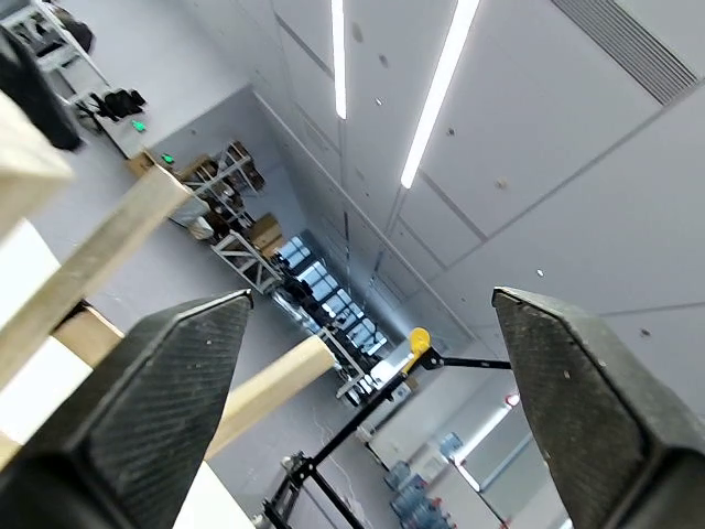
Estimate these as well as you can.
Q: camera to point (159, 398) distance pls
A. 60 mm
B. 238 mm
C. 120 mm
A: A.
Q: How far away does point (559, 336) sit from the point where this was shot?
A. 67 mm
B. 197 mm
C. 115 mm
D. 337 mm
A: A.
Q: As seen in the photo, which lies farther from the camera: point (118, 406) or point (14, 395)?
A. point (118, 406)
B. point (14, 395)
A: B.
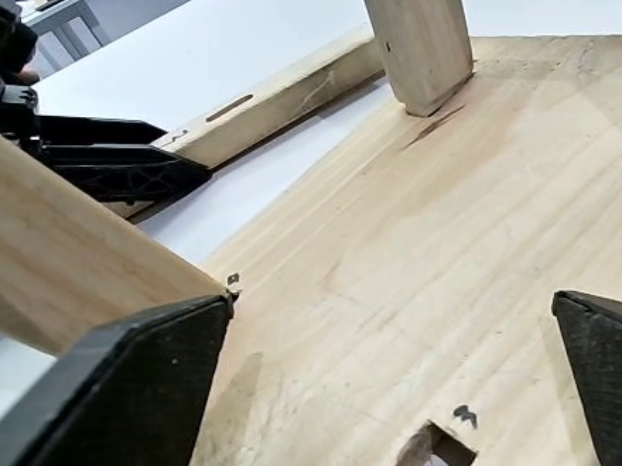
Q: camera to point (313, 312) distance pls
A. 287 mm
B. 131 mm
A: B.
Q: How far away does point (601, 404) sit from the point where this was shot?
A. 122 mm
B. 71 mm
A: B.
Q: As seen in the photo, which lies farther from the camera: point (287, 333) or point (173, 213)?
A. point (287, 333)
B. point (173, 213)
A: B.
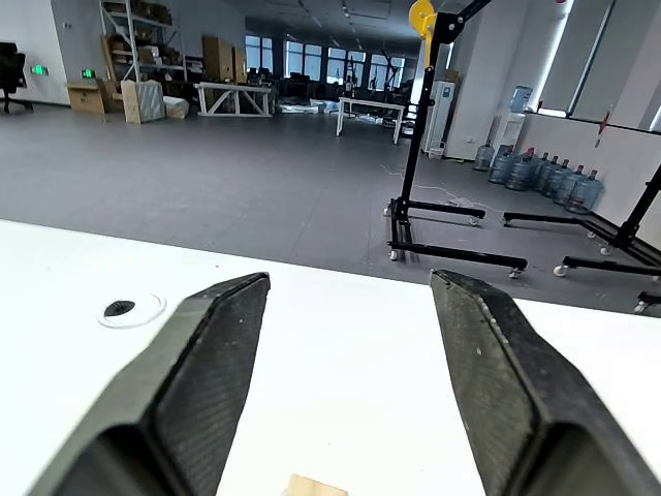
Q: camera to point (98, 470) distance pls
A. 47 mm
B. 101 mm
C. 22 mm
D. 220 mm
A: A.
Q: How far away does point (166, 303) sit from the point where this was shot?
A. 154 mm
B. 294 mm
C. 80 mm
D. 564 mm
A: B.
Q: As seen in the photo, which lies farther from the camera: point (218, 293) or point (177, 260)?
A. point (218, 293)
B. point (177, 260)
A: B.
